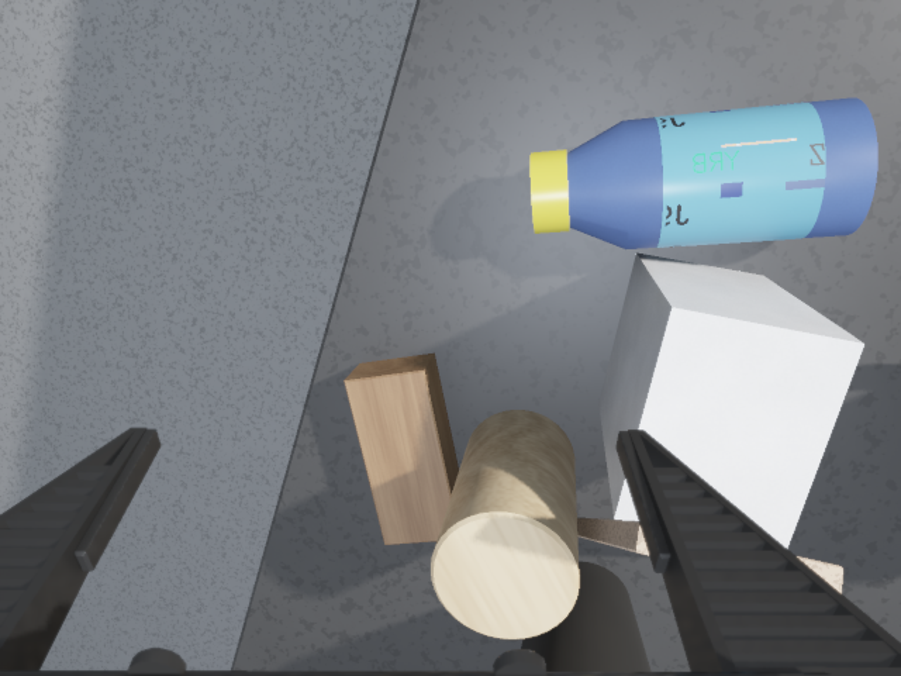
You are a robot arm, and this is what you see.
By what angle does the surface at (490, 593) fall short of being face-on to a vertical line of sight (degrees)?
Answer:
0 degrees
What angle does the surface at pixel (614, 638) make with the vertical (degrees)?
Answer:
5 degrees
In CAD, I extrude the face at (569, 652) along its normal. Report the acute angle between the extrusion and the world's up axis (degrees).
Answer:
85 degrees
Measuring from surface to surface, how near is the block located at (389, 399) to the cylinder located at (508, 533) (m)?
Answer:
0.004 m
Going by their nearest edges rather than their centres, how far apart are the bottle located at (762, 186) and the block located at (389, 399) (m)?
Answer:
0.073 m
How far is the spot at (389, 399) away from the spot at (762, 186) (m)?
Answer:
0.163 m
